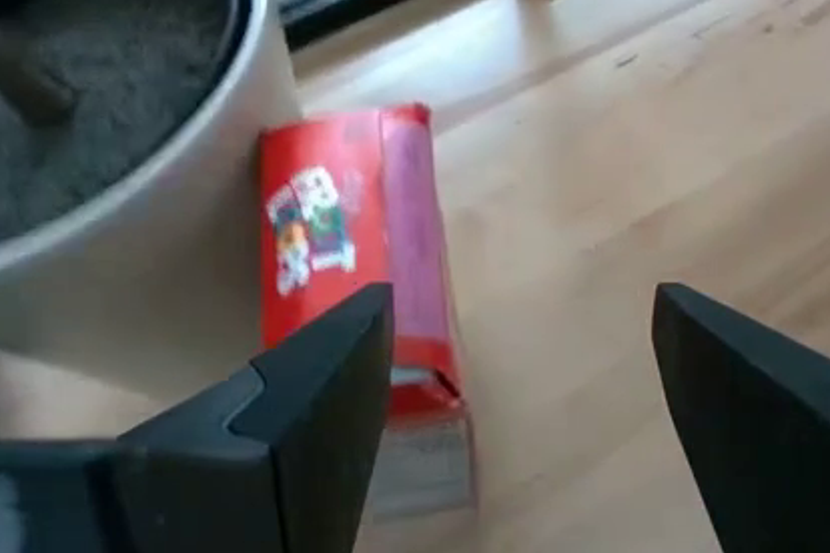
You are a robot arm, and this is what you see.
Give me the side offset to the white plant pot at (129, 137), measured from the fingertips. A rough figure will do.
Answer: Left by 9 centimeters
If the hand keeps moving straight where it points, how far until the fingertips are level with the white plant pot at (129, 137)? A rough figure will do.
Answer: 6 centimeters
